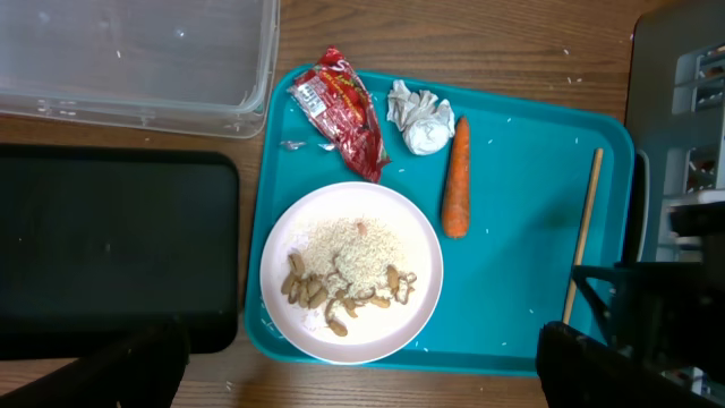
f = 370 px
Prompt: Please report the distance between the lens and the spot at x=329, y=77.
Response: 35.8 centimetres

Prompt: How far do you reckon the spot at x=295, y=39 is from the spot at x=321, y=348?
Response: 31.9 centimetres

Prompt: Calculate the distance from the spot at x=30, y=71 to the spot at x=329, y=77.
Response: 28.0 centimetres

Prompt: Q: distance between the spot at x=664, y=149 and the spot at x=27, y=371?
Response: 67.8 centimetres

